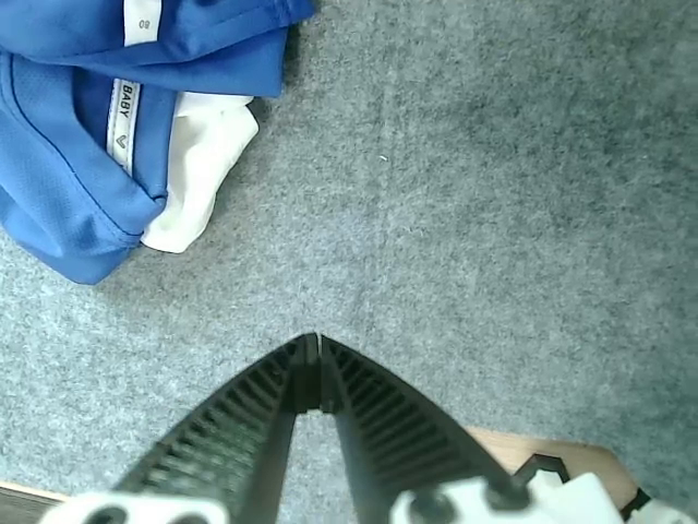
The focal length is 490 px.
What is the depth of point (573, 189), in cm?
22.1
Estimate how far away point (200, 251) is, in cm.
25.6
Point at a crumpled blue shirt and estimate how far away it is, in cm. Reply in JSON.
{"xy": [76, 164], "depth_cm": 20.5}
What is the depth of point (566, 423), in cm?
23.5
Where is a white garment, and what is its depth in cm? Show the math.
Location: (202, 164)
Endpoints: (180, 253), (223, 96)
Apparent size = sqrt((223 - 180)**2 + (253 - 96)**2) = 163 px
True size ~ 7.6 cm
Distance = focal length * true size / apparent size = 490 * 7.6 / 163 = 22.8 cm
